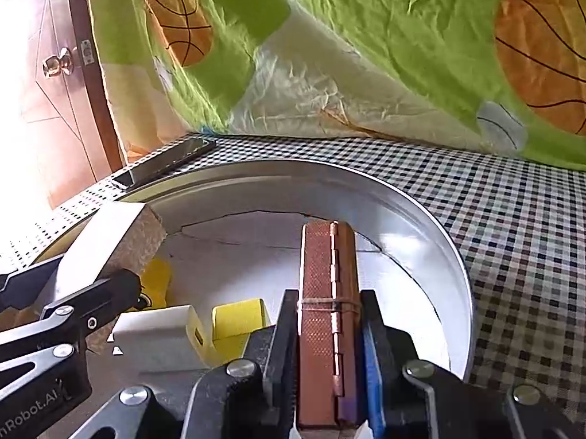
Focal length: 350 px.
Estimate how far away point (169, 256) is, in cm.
26.9
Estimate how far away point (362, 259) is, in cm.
24.7
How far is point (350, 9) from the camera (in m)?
0.349
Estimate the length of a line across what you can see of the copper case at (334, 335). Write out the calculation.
True size ~ 1.7 cm
Endpoints: (299, 335), (360, 335)
Size in pixels = 360 - 299 = 61 px
